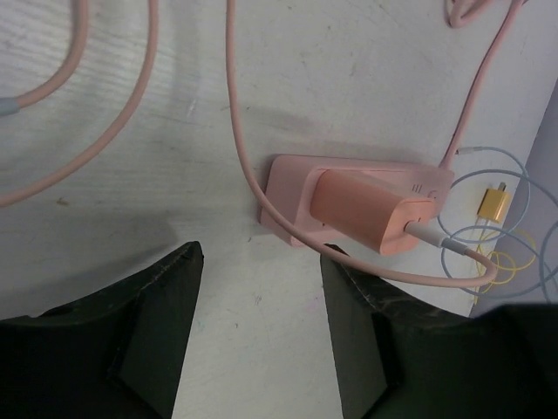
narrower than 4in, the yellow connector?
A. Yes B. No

A

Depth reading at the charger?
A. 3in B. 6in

B

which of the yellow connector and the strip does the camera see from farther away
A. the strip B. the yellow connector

B

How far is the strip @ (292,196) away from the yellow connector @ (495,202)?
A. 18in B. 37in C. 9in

A

